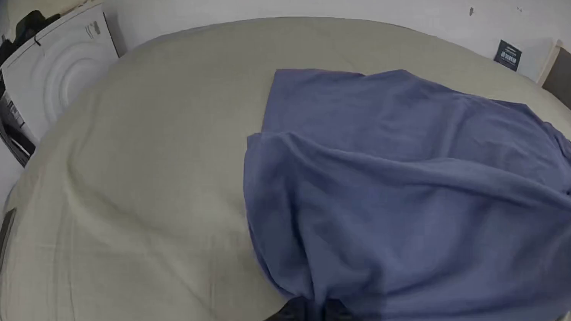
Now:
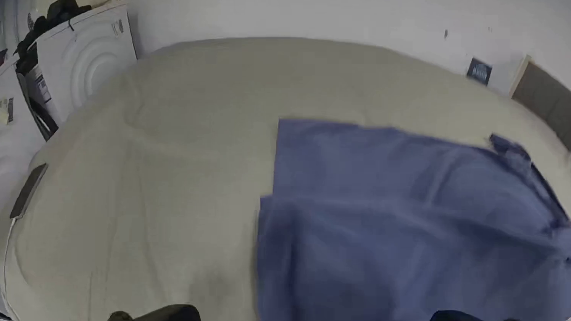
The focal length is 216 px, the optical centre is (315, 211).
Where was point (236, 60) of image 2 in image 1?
[209, 51]
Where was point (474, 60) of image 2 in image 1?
[502, 43]
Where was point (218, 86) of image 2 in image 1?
[171, 94]
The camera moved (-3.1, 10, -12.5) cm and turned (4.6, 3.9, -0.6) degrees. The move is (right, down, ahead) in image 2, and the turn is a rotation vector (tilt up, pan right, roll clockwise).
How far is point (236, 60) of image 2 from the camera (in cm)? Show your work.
In image 1: (209, 51)
Lens distortion: too large to triangulate
Depth by eye ≈ 48.1 cm
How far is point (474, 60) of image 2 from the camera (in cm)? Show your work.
In image 1: (502, 43)
Lens distortion: too large to triangulate
Depth by eye ≈ 81.6 cm
